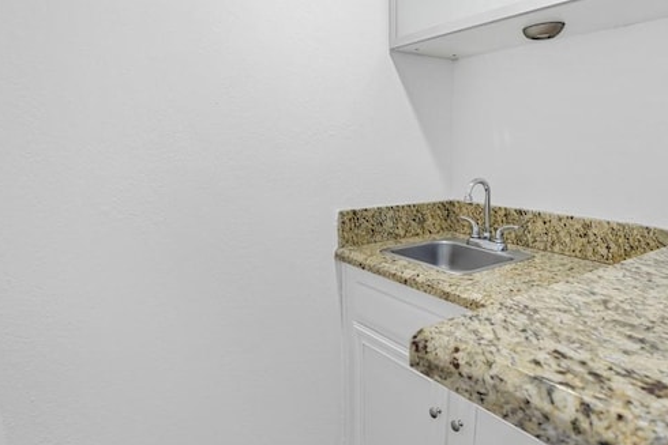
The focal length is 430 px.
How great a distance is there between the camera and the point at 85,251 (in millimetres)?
1155

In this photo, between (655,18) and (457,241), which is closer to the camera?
(655,18)

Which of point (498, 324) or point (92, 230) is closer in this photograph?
point (498, 324)

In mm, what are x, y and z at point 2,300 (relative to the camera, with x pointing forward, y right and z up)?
(1074, -769, -183)

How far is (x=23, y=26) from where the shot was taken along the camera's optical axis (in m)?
1.05

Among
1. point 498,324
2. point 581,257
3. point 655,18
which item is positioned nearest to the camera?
point 498,324

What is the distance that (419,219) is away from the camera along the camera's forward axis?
172 centimetres

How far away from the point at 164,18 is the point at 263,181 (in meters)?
0.50

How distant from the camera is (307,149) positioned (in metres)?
1.43

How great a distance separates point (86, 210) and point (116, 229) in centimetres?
8

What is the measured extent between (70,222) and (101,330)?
295mm

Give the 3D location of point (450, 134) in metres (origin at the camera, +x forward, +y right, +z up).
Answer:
(1.79, 0.50, 0.37)

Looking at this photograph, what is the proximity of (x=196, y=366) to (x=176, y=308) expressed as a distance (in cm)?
20

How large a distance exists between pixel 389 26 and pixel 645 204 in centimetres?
103

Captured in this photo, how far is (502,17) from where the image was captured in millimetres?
1176

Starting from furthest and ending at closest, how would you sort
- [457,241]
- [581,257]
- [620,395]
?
[457,241] → [581,257] → [620,395]

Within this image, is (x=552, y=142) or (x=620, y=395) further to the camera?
(x=552, y=142)

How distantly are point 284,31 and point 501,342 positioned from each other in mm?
1220

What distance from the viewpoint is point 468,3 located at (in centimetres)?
153

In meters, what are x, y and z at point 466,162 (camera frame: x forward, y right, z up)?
(1.75, 0.56, 0.25)

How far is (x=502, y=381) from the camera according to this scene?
0.35 m

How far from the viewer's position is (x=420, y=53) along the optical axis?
163cm

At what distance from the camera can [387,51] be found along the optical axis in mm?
1566
